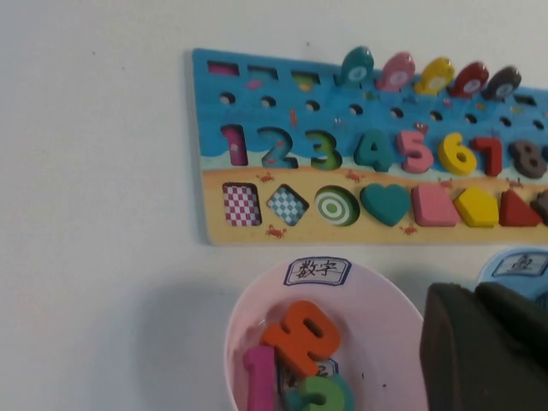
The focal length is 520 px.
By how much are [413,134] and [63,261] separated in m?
0.276

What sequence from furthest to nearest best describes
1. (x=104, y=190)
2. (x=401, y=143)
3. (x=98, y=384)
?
(x=401, y=143)
(x=104, y=190)
(x=98, y=384)

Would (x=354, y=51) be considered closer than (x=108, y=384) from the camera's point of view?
No

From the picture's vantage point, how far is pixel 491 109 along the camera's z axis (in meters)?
0.475

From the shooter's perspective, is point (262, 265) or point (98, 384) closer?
point (98, 384)

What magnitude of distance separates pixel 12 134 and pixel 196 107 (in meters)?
0.123

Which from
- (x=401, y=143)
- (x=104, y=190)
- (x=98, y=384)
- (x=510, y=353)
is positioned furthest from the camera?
(x=401, y=143)

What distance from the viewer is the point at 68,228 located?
0.310 meters

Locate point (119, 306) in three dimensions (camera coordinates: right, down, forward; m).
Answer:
(-0.088, 0.054, 0.294)

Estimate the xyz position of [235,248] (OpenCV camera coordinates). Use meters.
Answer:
(-0.026, 0.025, 0.334)

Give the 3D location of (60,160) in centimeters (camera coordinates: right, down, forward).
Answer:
(-13.7, -3.2, 33.4)

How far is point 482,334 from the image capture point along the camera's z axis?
8.7cm

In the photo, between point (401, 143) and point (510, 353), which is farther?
point (401, 143)

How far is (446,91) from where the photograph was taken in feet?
1.556

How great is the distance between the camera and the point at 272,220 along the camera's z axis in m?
0.346

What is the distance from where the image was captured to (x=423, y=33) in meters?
0.528

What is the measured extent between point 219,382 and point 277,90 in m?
0.234

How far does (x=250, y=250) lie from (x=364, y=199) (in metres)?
0.094

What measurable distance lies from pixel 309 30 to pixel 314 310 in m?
0.286

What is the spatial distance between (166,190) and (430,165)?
0.670ft

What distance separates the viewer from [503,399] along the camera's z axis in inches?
2.58

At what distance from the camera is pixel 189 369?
0.286 meters

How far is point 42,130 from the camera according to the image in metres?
0.342
